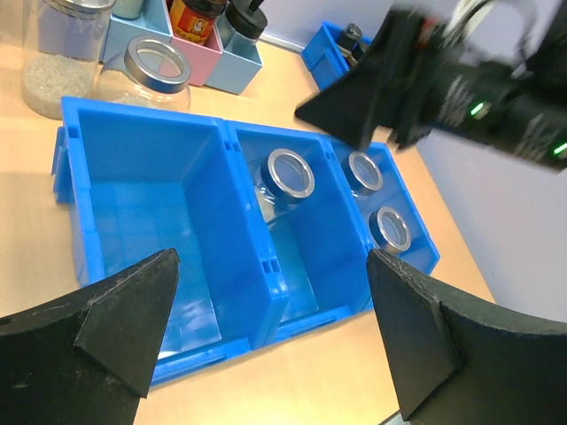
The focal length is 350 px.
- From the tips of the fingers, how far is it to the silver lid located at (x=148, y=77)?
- 29.6cm.
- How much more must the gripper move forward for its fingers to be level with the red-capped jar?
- 41.4cm.
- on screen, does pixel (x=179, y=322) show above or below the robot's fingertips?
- Below.
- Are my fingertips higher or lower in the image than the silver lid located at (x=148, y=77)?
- Lower.
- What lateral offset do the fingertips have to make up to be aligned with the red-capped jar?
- Left 11.6cm.
